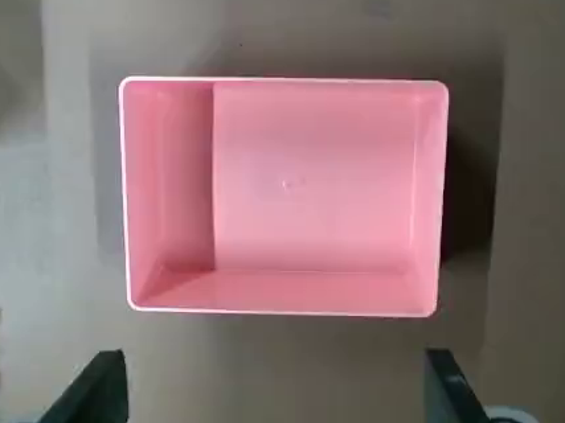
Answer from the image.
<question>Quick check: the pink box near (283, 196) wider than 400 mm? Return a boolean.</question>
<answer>False</answer>
